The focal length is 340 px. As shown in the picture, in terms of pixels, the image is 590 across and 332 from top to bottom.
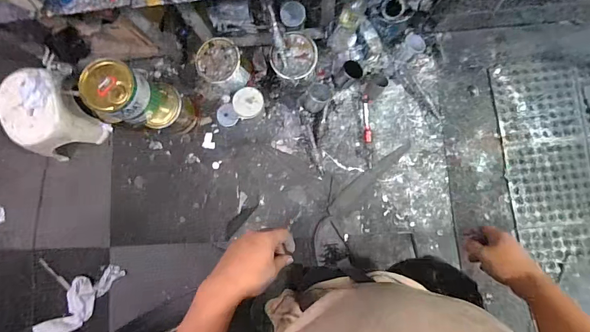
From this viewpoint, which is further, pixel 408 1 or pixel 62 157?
pixel 62 157

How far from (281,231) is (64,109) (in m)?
1.177

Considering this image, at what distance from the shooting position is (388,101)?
1.345 meters

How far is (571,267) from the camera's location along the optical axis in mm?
1268

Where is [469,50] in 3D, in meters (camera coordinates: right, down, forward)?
(0.674, -0.446, 1.312)

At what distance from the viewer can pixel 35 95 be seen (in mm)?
1238

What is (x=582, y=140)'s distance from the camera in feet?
4.196

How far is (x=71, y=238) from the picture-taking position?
1570 millimetres

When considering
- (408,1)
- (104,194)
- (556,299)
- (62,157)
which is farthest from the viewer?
(104,194)

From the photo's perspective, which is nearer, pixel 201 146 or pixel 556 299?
pixel 556 299

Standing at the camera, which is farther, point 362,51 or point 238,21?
point 362,51

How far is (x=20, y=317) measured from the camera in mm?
1430

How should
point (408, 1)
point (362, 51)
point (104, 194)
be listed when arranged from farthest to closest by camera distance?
1. point (104, 194)
2. point (362, 51)
3. point (408, 1)

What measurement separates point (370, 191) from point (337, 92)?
1.367 feet

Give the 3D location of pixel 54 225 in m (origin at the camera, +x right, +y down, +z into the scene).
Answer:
(-1.069, 0.263, 1.528)

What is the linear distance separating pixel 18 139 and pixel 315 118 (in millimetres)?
1098

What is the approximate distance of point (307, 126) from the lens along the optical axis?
1308mm

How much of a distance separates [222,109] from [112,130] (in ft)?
1.548

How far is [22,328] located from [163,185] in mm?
824

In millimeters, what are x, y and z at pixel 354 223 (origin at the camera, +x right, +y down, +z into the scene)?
(227, 217, 1338)

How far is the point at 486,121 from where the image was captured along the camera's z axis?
4.341 feet

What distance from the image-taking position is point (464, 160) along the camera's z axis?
1322 millimetres

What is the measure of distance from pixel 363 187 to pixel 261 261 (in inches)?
35.45
